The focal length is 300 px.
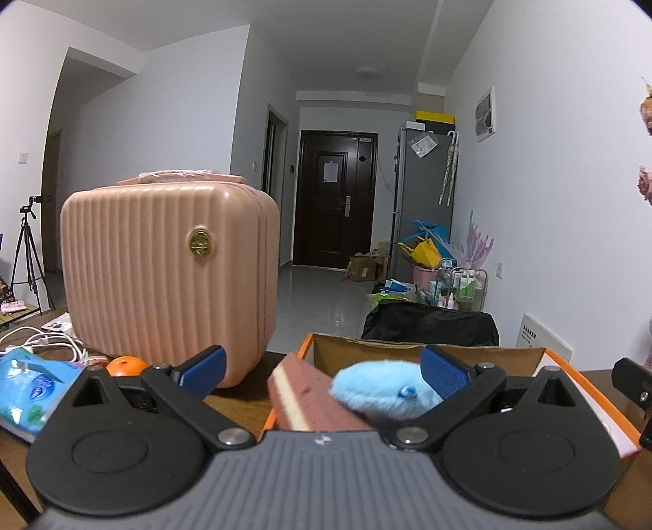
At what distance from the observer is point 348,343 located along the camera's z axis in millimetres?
361

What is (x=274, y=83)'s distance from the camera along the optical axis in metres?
3.063

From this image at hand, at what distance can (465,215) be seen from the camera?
2.284 meters

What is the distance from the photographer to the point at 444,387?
11.1cm

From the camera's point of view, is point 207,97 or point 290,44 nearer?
point 207,97

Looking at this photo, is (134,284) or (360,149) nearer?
(134,284)

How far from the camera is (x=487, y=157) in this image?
1.789 metres

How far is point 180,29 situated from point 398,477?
3441mm

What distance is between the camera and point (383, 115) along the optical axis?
13.719ft

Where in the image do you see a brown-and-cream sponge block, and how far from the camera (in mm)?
[304,398], 185 mm

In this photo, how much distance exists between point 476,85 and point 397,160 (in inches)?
43.43

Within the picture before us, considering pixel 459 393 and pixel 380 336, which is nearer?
pixel 459 393

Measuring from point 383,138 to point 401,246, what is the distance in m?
2.475

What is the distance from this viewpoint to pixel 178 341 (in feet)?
1.019

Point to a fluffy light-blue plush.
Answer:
[383, 387]

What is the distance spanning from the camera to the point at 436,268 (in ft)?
7.332

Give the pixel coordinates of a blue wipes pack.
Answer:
(29,391)

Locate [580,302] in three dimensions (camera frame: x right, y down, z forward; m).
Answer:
(0.911, 0.104, 0.799)

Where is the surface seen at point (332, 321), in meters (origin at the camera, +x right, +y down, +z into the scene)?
(0.071, 0.423, 2.668)

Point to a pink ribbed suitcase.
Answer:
[171, 281]

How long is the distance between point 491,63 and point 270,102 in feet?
7.974
